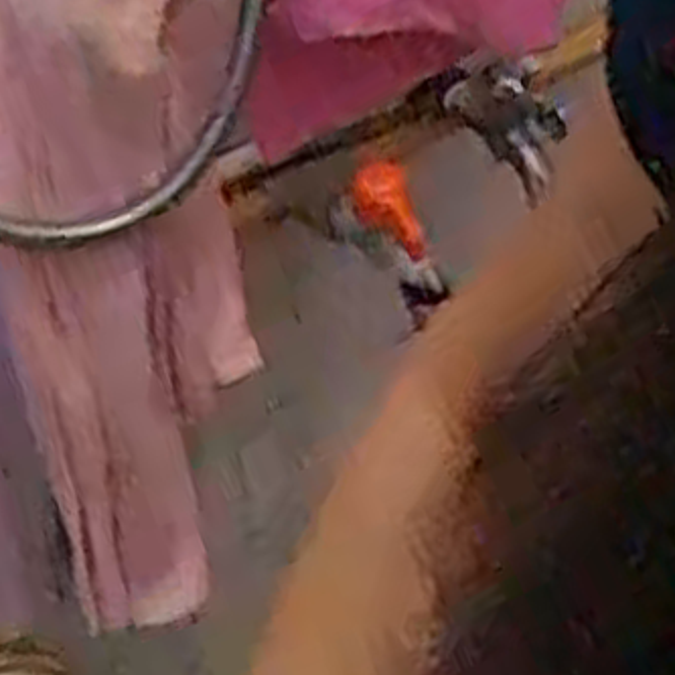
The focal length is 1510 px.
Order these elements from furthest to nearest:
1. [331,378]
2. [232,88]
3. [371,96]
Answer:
[331,378]
[371,96]
[232,88]

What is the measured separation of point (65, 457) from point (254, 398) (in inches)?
6.85

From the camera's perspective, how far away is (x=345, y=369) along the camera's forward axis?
0.950m

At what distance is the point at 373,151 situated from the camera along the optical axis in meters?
0.839

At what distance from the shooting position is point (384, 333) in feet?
3.045

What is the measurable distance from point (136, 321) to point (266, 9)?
0.540ft

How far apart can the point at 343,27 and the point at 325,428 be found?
0.343 m

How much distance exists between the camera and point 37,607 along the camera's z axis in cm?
88.7

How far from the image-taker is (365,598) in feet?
1.499

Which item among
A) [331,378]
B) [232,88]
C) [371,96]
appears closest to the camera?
[232,88]

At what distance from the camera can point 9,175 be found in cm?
66.1

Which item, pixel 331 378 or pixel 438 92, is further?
pixel 331 378

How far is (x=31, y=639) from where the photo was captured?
2.938ft

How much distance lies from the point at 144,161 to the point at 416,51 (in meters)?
0.163

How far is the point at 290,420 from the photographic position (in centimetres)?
96.0

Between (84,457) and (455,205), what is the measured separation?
0.269 meters

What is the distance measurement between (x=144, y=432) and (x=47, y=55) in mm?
232

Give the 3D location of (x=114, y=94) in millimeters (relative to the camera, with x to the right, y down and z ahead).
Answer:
(-96, -105, 652)

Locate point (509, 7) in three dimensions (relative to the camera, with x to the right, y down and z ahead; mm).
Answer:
(88, -169, 780)

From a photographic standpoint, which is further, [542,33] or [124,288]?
[542,33]

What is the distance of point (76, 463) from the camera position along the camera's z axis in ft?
2.581

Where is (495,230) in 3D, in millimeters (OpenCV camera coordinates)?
(95, -65, 921)

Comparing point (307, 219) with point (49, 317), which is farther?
point (307, 219)
